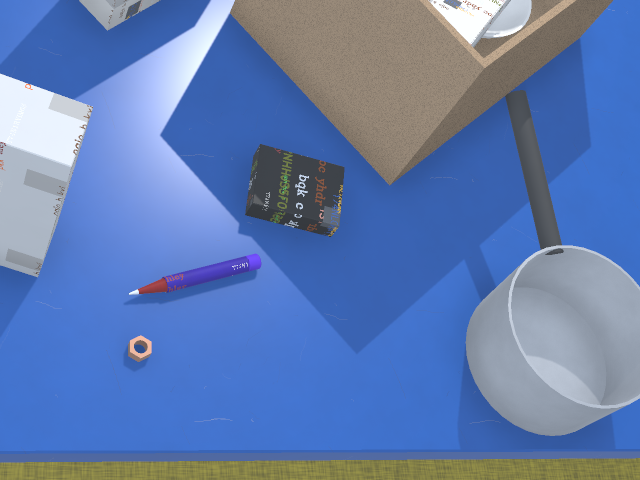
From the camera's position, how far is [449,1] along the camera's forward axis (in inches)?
48.27

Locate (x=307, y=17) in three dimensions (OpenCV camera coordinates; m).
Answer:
(-0.013, -0.227, 1.130)

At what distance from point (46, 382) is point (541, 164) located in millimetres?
529

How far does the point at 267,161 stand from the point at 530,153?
0.874 ft

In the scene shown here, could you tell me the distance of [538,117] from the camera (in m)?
1.30

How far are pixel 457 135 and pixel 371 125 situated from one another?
14.0cm

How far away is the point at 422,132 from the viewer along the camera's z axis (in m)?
1.10

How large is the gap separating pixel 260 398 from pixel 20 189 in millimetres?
299

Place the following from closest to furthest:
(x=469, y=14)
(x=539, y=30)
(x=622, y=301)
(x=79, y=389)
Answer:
1. (x=79, y=389)
2. (x=539, y=30)
3. (x=622, y=301)
4. (x=469, y=14)

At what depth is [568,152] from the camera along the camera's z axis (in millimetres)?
1295

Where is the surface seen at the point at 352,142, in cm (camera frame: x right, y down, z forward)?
(3.5, -10.5, 118.9)

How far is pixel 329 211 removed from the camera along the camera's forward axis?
1.11 meters

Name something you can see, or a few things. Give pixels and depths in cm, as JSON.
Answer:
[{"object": "pot", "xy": [555, 321], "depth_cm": 117.4}, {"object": "marker", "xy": [202, 275], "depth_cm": 104.2}]

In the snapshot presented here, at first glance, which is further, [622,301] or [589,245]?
[589,245]

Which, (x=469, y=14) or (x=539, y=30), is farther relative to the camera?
(x=469, y=14)

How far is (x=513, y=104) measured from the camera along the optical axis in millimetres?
1136

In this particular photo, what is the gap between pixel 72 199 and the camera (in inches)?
41.27

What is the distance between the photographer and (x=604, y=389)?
3.792 ft
